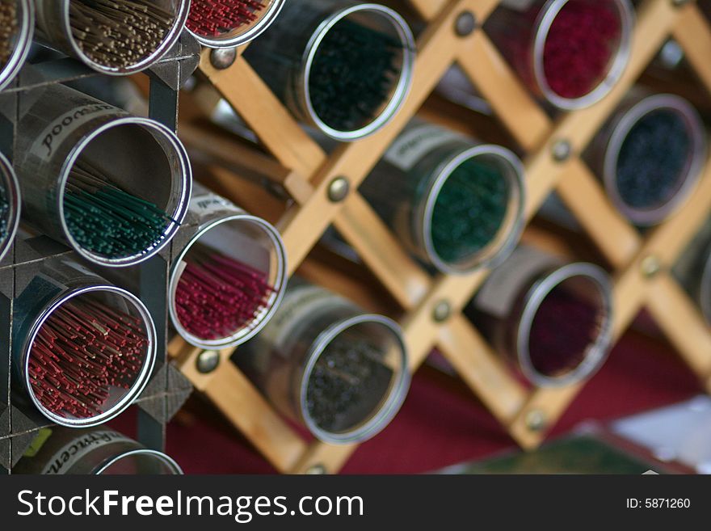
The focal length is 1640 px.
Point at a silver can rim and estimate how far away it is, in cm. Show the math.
Position in the image: (176, 212)
Opposite edges: (92, 262), (165, 126)
Span in the image = √((165 − 92)² + (262 − 126)²) = 154 px
Real span ≈ 8.8 cm
Depth = focal length × real span / span in the image = 1640 × 8.8 / 154 = 93.7 cm
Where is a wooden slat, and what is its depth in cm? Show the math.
Position in the image: (381, 251)
Opposite edges: (345, 204), (419, 300)
Span in the image = √((419 − 345)² + (300 − 204)²) = 121 px
Real span ≈ 8.5 cm
Depth = focal length × real span / span in the image = 1640 × 8.5 / 121 = 115.2 cm
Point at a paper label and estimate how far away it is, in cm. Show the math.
Position in the image: (418, 145)
Opposite edges: (385, 160), (452, 131)
Span in the image = √((452 − 385)² + (160 − 131)²) = 73 px
Real span ≈ 5.1 cm
Depth = focal length × real span / span in the image = 1640 × 5.1 / 73 = 114.6 cm
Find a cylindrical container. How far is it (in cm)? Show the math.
Position in the image: (101, 178)
Opposite edges: (25, 115), (172, 236)
Span in the image = √((172 − 25)² + (236 − 115)²) = 190 px
Real span ≈ 10.9 cm
Depth = focal length × real span / span in the image = 1640 × 10.9 / 190 = 94.1 cm
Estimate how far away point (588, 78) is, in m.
1.194
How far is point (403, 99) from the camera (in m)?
1.078
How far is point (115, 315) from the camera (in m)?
0.971
